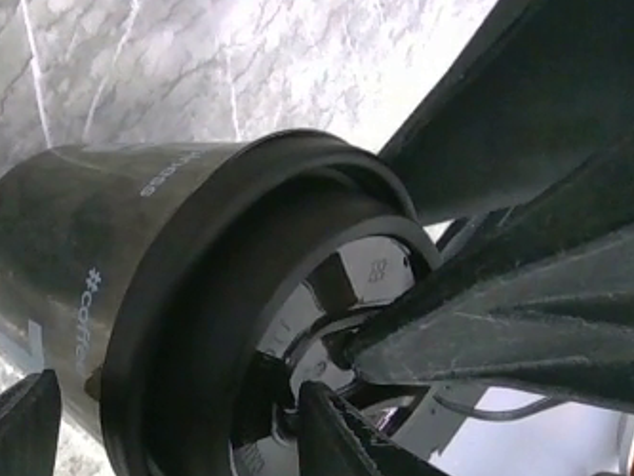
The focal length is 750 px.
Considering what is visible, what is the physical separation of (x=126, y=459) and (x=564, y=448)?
58.8 centimetres

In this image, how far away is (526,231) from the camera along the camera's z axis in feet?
0.42

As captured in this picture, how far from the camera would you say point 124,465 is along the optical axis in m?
0.13

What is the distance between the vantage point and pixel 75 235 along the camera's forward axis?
15.3 cm

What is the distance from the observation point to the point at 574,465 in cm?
68.5

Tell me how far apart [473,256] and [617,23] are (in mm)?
54

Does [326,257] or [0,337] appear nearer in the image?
[326,257]

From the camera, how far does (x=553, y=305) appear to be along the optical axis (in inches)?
5.37

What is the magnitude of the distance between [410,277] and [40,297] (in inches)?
3.13

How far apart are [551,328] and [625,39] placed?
5.8cm

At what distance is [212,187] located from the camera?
0.460 feet

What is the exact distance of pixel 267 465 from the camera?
14.1cm

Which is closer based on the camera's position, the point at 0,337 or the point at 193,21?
the point at 0,337

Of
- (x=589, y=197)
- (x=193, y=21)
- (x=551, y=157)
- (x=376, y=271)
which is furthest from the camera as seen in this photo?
(x=193, y=21)

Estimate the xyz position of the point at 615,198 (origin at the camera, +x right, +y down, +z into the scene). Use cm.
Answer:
(4.2, -0.5, 11.4)

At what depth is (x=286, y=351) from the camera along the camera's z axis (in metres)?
0.14

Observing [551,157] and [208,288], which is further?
[551,157]

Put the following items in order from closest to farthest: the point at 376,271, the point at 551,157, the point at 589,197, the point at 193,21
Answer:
the point at 589,197 < the point at 376,271 < the point at 551,157 < the point at 193,21

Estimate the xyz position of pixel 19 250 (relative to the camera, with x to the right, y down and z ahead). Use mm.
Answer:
(-69, 3, 166)

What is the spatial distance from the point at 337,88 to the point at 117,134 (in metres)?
0.11

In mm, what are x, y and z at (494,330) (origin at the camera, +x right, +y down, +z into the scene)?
(32, 17, 143)

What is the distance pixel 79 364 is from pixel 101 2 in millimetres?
121

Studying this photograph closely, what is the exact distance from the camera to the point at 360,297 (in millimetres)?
151
